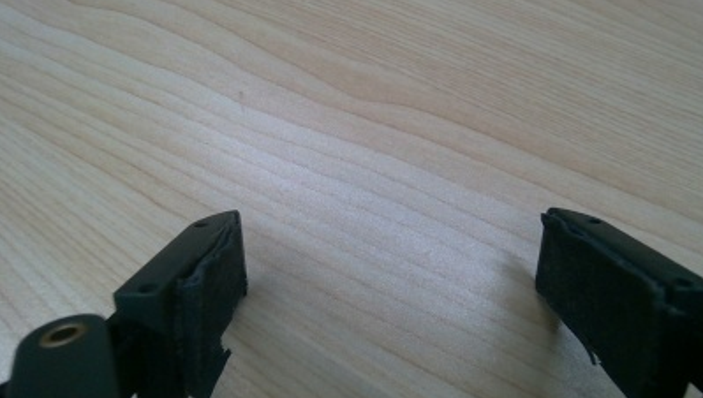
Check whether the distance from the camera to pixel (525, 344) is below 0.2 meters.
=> yes
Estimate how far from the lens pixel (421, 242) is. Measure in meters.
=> 0.114 meters from the camera.
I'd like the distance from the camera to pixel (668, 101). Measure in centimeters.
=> I'd say 13.9 centimeters.
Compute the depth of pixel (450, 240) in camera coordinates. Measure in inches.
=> Estimated at 4.5 inches.
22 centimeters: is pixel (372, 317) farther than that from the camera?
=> no
